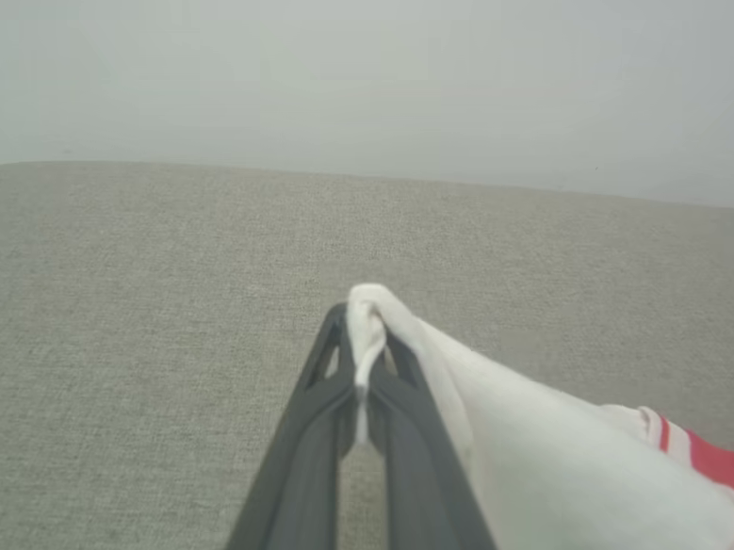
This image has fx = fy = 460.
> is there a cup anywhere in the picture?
no, there's no cup in view.
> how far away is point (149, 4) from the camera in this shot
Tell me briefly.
Roughly 49 cm.
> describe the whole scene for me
a dark two-fingered gripper is pinching a piece of white cloth that drapes down toward the lower right, where some red and white stripes show. behind it is a broad, grey, woven-looking surface. above that is a plain pale area that looks like a wall.
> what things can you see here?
a dark gripper, some white cloth, a bit of red-and-white striped material, a grey textured surface and a plain pale area behind it.
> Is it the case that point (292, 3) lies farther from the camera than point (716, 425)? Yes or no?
yes
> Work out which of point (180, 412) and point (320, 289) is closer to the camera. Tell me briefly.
Point (180, 412), it seems.
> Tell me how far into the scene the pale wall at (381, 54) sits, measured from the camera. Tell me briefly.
The depth is 52 cm.
